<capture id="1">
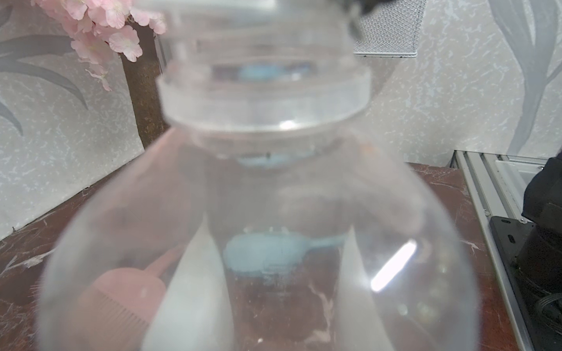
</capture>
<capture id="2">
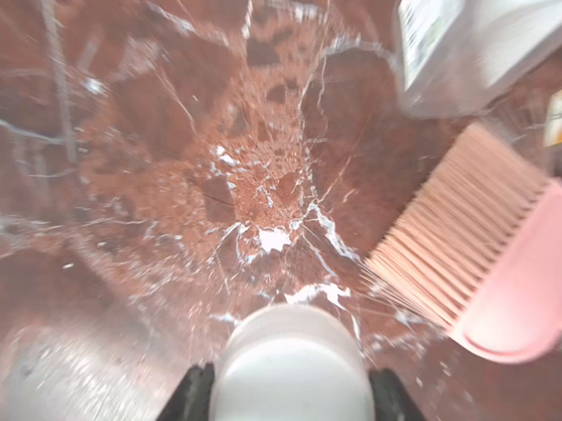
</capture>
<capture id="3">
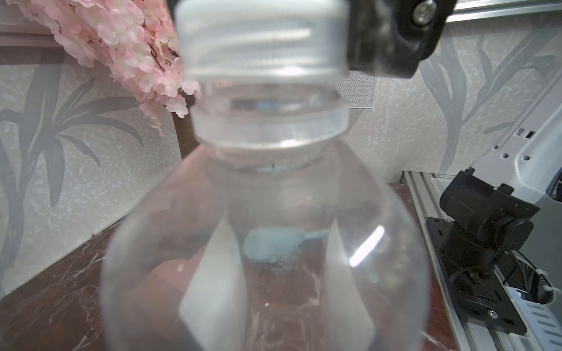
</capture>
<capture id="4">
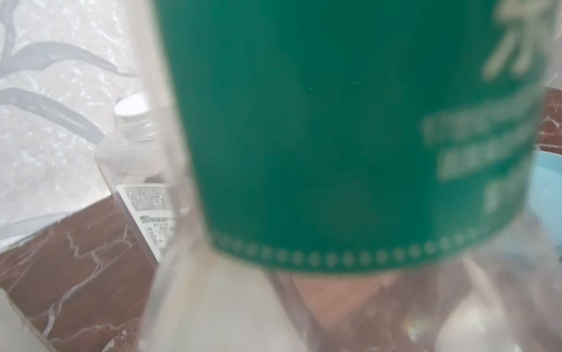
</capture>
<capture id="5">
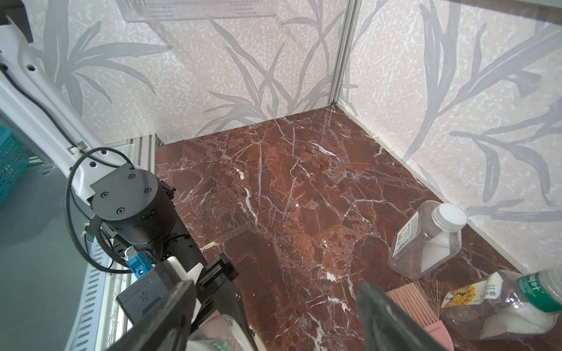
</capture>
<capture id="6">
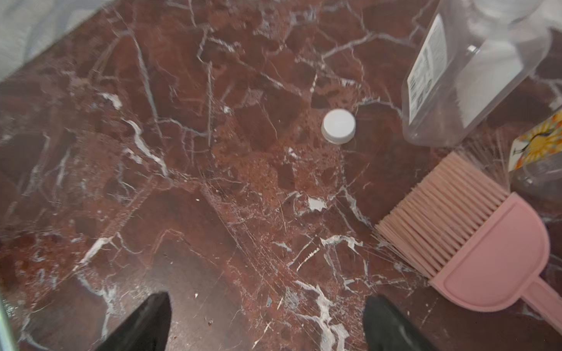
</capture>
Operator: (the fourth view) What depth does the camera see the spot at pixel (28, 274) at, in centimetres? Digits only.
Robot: 45.2
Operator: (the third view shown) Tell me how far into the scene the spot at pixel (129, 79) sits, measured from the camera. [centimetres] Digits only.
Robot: 32.8
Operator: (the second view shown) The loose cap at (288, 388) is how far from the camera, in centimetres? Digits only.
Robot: 8.7
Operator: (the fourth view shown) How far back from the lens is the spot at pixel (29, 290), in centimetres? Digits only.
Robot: 43.2
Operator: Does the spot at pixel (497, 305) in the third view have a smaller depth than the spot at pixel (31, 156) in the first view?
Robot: yes
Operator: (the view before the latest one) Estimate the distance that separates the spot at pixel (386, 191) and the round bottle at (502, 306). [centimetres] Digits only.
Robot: 30.0
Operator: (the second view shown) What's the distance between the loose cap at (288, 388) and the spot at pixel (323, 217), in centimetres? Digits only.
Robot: 18.5
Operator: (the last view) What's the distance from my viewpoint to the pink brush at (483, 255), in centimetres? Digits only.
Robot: 26.2
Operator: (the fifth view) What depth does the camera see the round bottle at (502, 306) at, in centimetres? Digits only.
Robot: 27.1
